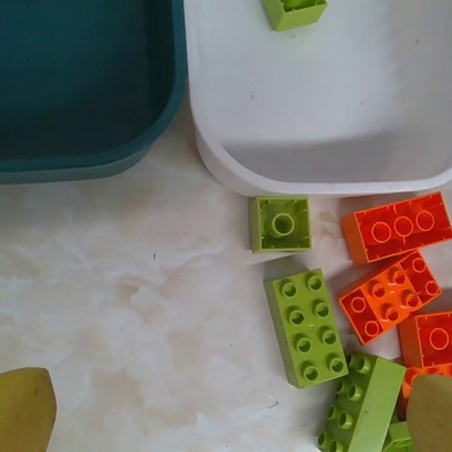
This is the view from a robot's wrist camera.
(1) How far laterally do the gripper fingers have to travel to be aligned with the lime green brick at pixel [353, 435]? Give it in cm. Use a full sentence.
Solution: Relative to the jaws, the side-to-side position of the lime green brick at pixel [353, 435] is 6.5 centimetres right.
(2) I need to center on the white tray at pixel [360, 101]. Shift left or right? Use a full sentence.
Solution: Relative to the gripper, the white tray at pixel [360, 101] is on the right.
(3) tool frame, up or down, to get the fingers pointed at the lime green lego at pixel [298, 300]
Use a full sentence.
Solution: In gripper coordinates, pointing straight at the lime green lego at pixel [298, 300] requires the gripper to move down.
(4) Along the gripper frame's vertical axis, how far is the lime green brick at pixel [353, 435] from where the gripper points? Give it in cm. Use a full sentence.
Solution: The up/down offset of the lime green brick at pixel [353, 435] from the tool axis, in the end effector's frame, is 12.8 centimetres down.
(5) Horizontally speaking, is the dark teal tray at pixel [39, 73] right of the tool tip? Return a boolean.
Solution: False
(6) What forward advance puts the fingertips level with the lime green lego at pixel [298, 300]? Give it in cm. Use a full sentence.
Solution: For the fingertips to be even with the lime green lego at pixel [298, 300], the arm must advance 14.0 centimetres.
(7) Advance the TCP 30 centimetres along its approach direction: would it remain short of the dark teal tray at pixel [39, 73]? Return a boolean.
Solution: False
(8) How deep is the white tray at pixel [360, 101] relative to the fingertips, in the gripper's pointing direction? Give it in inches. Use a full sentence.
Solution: For the fingertips to be even with the white tray at pixel [360, 101], the arm must advance 9.3 inches.
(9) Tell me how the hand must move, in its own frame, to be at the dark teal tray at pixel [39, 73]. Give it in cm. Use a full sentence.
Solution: The fingertips will meet the dark teal tray at pixel [39, 73] after a gripper-frame move of 11.6 centimetres left, 4.5 centimetres up and 20.3 centimetres forward.
